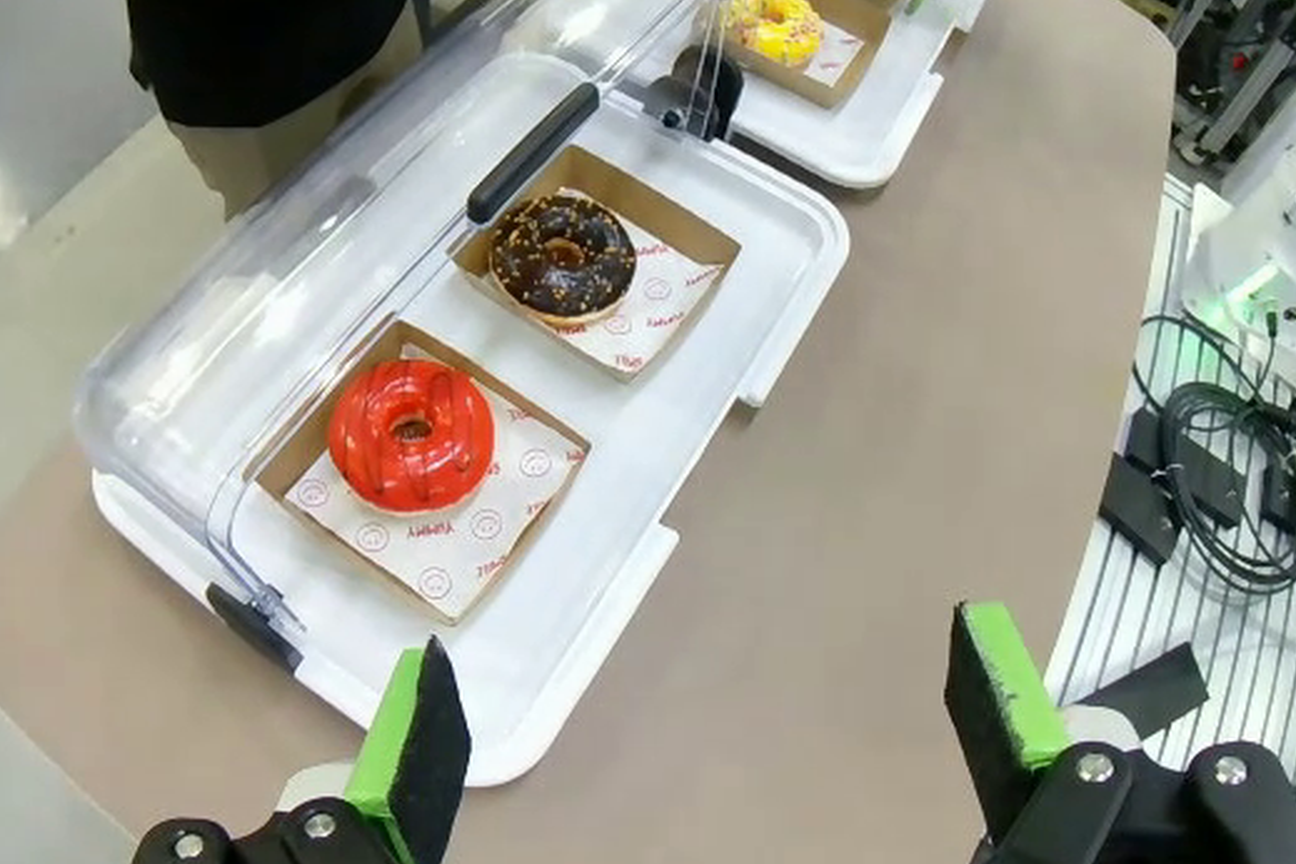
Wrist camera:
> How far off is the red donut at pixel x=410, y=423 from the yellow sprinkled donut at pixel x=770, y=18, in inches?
18.5
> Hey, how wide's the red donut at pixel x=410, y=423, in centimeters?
9.1
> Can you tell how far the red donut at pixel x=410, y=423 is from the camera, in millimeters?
497
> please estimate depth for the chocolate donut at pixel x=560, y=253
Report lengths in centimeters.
56.8
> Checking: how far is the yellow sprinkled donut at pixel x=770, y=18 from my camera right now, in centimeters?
72.2
